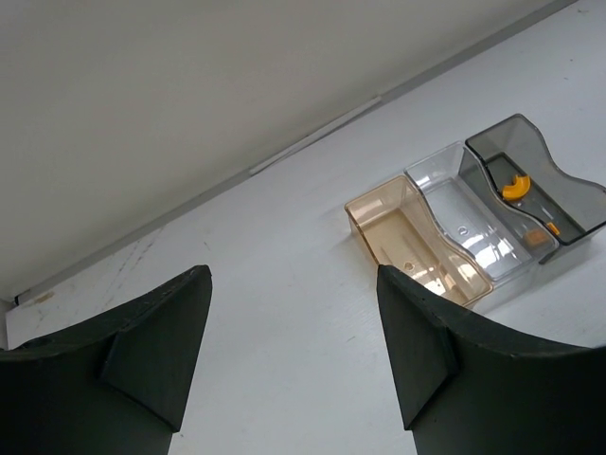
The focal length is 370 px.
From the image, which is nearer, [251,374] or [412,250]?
[251,374]

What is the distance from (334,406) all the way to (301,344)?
7.4cm

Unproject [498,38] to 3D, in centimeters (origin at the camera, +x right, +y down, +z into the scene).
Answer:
(31.6, -31.8, 60.0)

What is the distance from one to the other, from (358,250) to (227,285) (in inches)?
6.80

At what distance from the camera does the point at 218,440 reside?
39.4 cm

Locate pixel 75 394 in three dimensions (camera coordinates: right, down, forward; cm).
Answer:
(-4.0, 2.8, 6.4)

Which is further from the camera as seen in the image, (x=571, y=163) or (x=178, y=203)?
(x=178, y=203)

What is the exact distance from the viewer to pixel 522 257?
1.404ft

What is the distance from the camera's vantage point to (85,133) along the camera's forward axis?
40.1 cm

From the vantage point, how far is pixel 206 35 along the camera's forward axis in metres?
0.38

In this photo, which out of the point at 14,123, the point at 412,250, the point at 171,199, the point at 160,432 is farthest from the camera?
the point at 171,199

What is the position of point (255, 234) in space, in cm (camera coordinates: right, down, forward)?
(-6.9, 0.2, 50.4)

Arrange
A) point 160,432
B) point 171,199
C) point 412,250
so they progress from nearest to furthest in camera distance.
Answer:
point 160,432 < point 412,250 < point 171,199

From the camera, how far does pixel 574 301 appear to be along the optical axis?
397 mm

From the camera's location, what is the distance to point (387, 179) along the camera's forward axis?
509mm

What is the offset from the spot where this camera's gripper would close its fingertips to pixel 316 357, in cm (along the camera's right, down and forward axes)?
(1.8, 12.4, 26.7)

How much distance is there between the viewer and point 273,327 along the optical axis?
0.44 meters

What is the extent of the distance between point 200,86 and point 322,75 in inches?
6.79

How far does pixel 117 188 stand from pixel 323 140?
0.29m

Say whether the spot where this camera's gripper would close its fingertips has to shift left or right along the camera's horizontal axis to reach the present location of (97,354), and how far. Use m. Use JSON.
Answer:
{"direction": "left", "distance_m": 0.034}

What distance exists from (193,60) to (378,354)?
0.38 m

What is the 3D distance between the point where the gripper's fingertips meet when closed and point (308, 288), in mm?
311

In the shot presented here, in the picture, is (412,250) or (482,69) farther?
(482,69)

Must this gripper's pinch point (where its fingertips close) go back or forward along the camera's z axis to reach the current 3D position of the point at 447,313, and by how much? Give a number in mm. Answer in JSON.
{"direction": "back", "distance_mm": 58}

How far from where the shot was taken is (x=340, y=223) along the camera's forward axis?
0.49m

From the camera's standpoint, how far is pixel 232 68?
0.43 m

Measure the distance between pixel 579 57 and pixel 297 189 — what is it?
467mm
